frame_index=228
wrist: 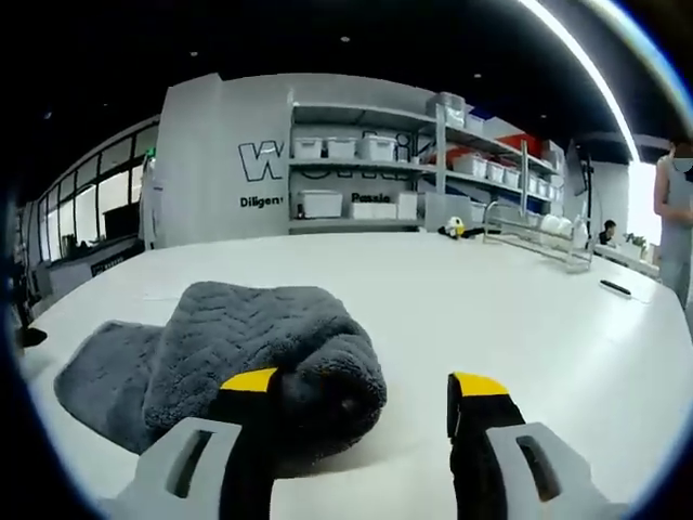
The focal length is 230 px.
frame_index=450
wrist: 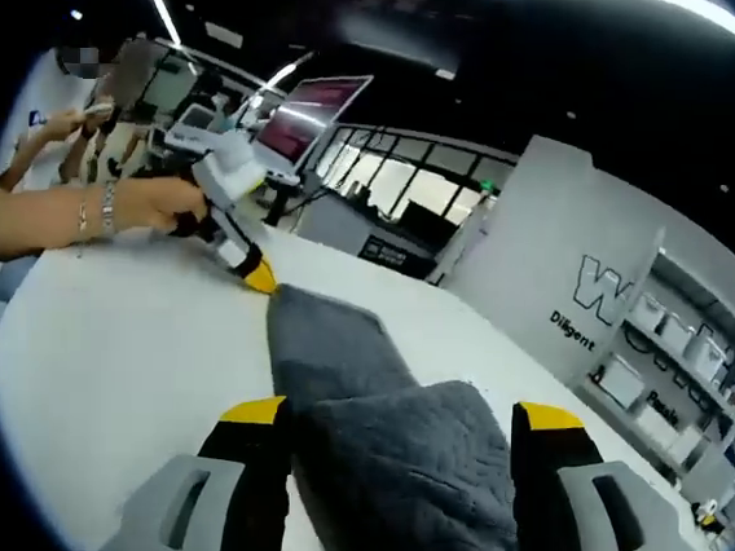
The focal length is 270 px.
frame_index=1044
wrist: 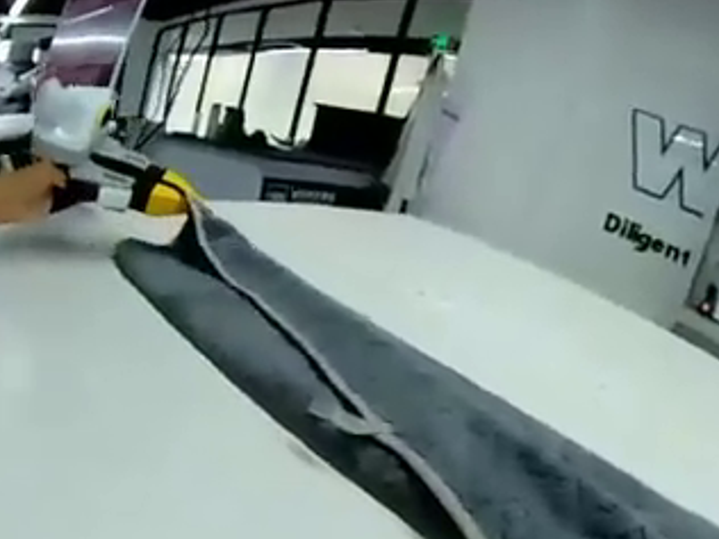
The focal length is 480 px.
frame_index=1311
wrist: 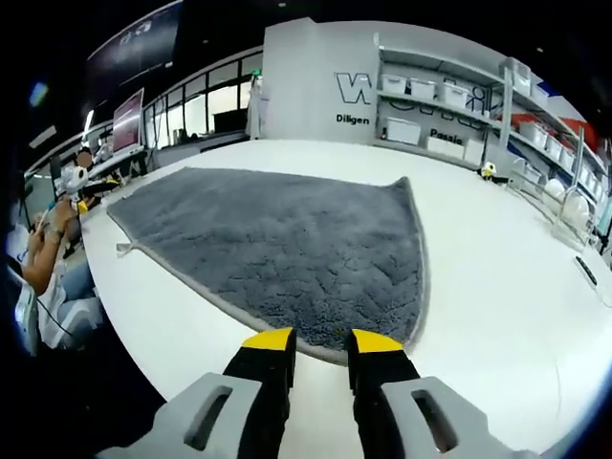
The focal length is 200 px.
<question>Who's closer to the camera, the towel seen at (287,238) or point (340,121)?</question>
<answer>The towel seen at (287,238)</answer>
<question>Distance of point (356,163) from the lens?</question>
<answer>0.576 m</answer>
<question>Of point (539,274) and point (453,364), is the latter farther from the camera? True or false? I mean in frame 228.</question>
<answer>False</answer>
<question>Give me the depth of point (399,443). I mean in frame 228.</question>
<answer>0.118 m</answer>
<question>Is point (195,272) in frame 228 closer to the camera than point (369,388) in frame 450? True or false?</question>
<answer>False</answer>
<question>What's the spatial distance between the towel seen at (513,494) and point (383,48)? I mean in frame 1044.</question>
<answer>4.420 m</answer>
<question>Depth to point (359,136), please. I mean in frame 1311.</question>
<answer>2.498 m</answer>
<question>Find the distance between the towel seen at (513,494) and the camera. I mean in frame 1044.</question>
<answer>0.209 m</answer>
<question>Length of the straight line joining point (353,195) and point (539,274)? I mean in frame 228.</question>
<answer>2.369 m</answer>
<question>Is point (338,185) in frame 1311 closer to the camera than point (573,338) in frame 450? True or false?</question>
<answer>True</answer>
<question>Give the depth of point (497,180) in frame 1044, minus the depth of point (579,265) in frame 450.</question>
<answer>0.763 m</answer>
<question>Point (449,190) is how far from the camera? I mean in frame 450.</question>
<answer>3.994 m</answer>
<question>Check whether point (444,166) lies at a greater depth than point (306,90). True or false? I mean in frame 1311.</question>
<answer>False</answer>
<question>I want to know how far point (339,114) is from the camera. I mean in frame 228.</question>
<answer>1.926 m</answer>
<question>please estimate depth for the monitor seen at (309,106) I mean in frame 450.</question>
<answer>0.513 m</answer>
